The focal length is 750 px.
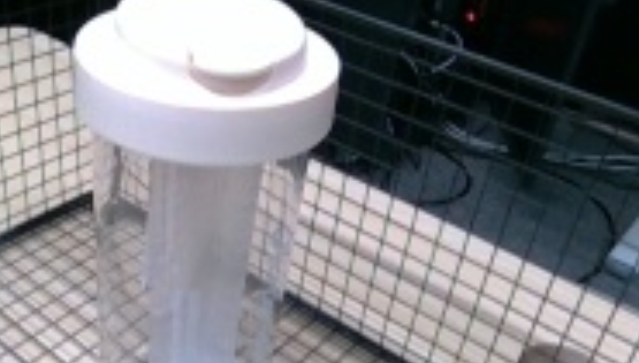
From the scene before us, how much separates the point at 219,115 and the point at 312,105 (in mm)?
31

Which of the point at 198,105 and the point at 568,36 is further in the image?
the point at 568,36

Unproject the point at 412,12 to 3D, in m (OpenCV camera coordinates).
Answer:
(0.202, -0.374, 1.703)

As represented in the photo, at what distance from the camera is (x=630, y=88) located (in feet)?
6.514

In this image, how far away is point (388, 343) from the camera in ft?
1.284

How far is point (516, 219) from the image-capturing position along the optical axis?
167.1cm

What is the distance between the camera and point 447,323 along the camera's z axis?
0.410 meters

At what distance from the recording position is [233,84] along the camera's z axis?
21.1 cm

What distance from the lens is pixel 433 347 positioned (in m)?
0.389

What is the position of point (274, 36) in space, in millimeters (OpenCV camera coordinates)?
(-14, -43, 227)

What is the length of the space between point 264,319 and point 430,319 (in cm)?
15.8

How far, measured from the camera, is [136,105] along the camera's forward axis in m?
0.210

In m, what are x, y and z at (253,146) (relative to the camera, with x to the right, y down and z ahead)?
(-0.019, -0.010, 0.218)

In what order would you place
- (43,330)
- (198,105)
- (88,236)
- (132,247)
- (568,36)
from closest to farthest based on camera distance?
(198,105)
(132,247)
(43,330)
(88,236)
(568,36)

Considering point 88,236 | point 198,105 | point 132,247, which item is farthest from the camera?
point 88,236

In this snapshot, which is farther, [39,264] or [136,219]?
[39,264]

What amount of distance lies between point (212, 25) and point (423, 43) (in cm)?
10.7

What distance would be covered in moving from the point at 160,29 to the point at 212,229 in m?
0.064

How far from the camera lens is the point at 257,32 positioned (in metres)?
0.228

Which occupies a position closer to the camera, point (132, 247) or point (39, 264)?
point (132, 247)

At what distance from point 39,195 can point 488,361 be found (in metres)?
0.283

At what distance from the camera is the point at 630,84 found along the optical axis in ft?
6.504

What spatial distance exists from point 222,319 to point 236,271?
2.2 cm
